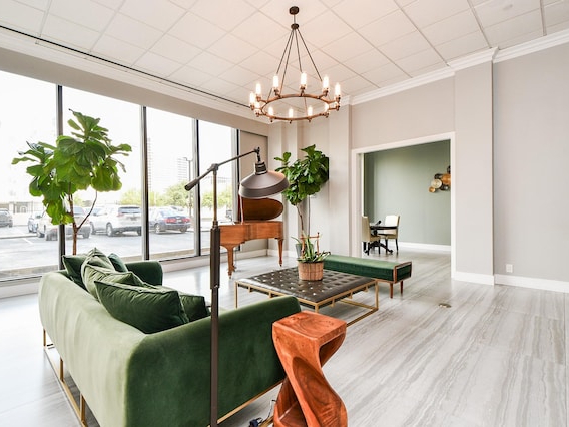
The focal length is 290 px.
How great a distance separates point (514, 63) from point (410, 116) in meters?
1.52

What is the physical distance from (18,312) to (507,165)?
6.73 m

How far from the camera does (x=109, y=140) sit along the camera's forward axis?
329cm

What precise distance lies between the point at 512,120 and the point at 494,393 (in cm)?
404

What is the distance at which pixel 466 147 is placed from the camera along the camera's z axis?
4671 mm

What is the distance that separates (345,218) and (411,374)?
4.18 meters

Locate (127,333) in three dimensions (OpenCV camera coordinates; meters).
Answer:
(-0.63, 0.48, 1.13)

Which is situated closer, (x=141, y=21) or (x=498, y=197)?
(x=141, y=21)

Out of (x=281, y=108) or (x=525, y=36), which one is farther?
(x=281, y=108)

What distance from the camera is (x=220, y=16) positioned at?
331cm

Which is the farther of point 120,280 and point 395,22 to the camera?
point 395,22

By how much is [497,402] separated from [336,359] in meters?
1.00

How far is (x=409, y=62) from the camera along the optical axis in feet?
15.0

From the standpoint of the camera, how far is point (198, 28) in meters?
3.53

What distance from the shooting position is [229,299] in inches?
148

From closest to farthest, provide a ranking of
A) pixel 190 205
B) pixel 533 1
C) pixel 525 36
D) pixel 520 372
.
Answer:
pixel 520 372 → pixel 533 1 → pixel 525 36 → pixel 190 205

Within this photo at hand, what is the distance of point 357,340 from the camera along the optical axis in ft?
8.55

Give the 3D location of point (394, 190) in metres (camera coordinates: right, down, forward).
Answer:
(3.27, -0.68, 8.84)

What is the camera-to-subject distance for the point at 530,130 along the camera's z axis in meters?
4.23

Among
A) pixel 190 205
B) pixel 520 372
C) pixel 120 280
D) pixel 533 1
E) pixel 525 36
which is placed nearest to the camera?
pixel 120 280

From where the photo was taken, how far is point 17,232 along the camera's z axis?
3984 millimetres

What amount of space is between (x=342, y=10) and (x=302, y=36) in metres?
0.63

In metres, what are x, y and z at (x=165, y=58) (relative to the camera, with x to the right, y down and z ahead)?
(-1.76, -2.29, 4.23)
